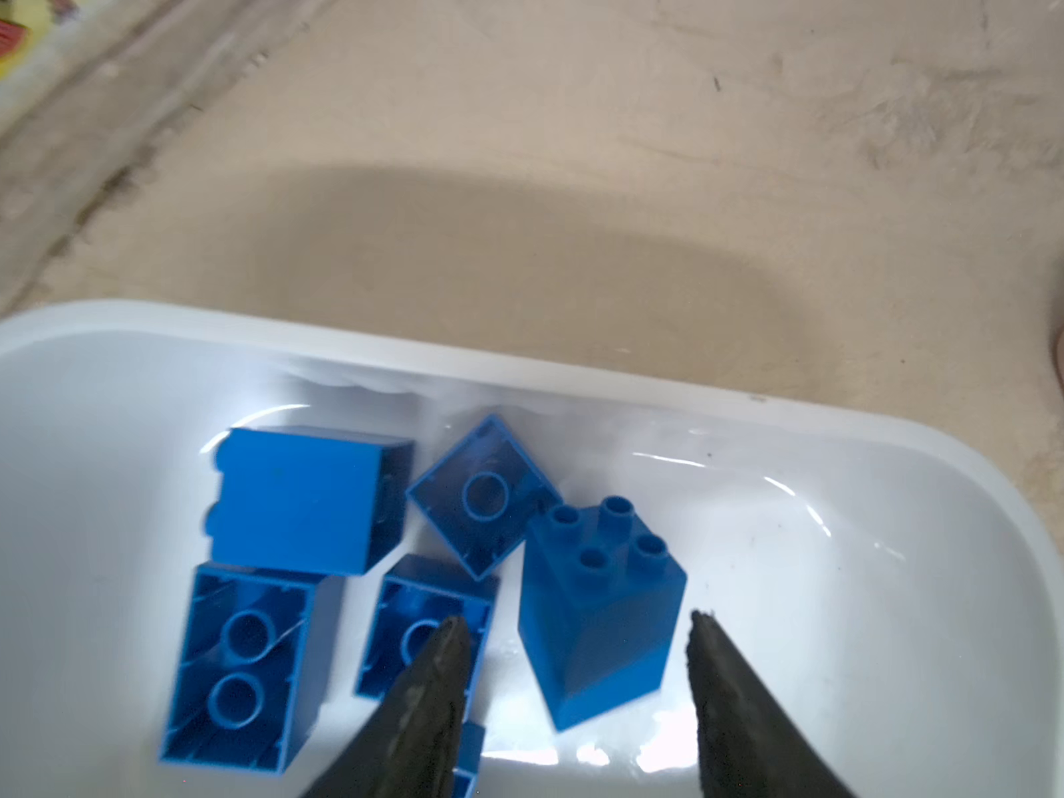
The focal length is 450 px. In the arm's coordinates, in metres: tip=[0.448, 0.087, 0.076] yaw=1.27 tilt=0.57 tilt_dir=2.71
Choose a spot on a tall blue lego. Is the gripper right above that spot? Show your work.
Tall blue lego: pixel (601, 608)
Where the gripper would land: (580, 644)
Offset right in the image ≈ 0.005 m
Offset up in the image ≈ 0.008 m
Image right, in the arm's axes = (cos(yaw), sin(yaw)) = (cos(1.27), sin(1.27)) = (0.296, 0.955)
Image up, in the arm's axes = (-sin(yaw), cos(yaw)) = (-0.955, 0.296)
Move = offset right × image right + offset up × image up = 0.005 × (0.296, 0.955) + 0.008 × (-0.955, 0.296) = (-0.006, 0.007) m
Goal = tip + move = (0.448, 0.087) + (-0.006, 0.007) = (0.442, 0.094) m
Distance to move = √((-0.006)² + 0.007²) = 0.009 m
Lined up (within 0.02 m)? 0.009 < 0.02, so yes
